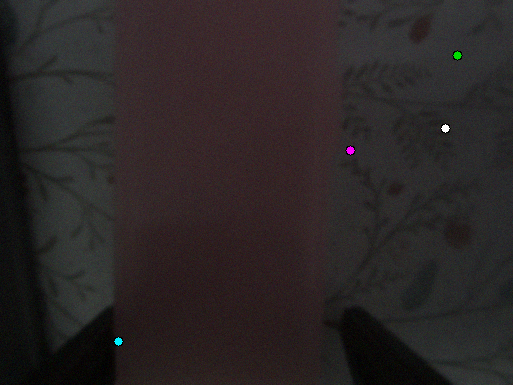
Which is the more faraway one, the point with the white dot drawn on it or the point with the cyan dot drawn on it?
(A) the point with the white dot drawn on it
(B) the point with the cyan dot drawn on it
(A) the point with the white dot drawn on it
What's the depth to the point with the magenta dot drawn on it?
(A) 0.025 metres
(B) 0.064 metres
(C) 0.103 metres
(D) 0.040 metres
(C) 0.103 metres
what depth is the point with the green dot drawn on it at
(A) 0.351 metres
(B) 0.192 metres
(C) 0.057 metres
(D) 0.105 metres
(D) 0.105 metres
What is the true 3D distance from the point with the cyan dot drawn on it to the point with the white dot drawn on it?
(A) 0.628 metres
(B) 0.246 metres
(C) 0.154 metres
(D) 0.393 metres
(C) 0.154 metres
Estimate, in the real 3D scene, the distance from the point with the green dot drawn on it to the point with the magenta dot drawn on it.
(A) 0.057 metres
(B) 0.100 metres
(A) 0.057 metres
